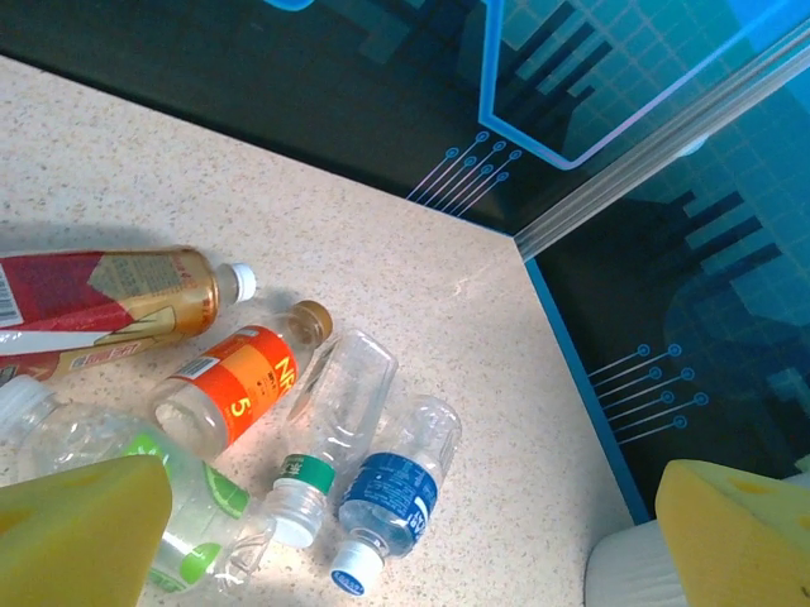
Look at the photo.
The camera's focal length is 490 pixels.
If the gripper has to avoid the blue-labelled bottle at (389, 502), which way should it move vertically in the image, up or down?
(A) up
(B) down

A

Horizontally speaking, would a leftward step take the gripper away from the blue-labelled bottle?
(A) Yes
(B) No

B

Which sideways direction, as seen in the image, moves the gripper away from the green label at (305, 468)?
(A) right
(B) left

A

